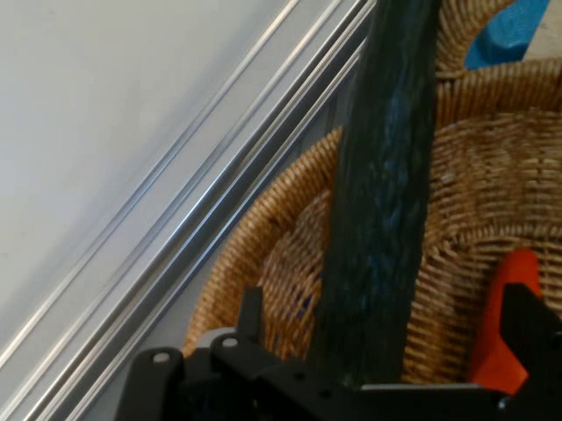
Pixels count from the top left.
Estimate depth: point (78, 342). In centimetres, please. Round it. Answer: 34 centimetres
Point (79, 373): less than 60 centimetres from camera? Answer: Yep
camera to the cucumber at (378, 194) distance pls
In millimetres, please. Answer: 189 millimetres
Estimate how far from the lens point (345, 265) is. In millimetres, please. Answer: 194 millimetres
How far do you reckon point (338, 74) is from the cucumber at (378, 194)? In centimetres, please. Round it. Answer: 23 centimetres
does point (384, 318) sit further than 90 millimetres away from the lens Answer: Yep
